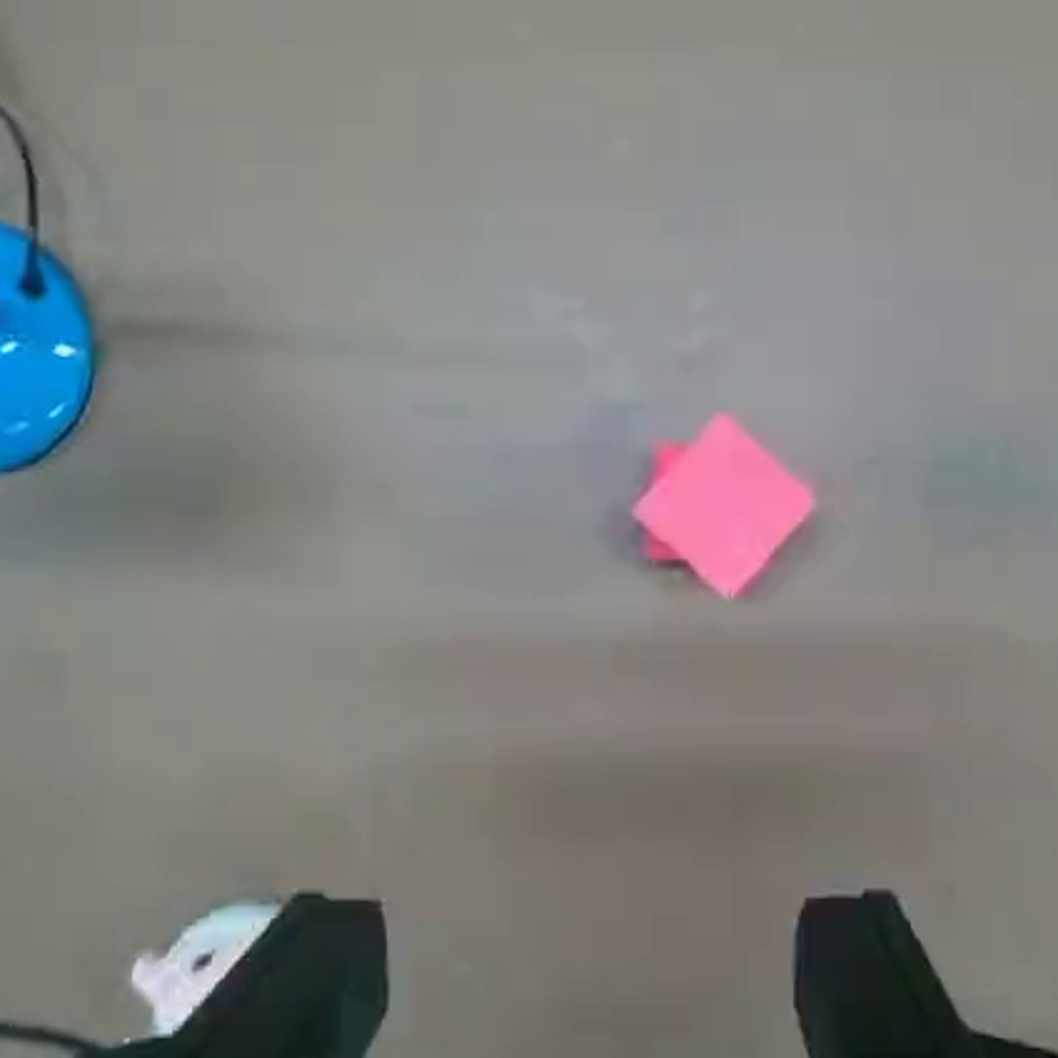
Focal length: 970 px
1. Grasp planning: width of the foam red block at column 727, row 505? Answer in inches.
Around 2.3 in
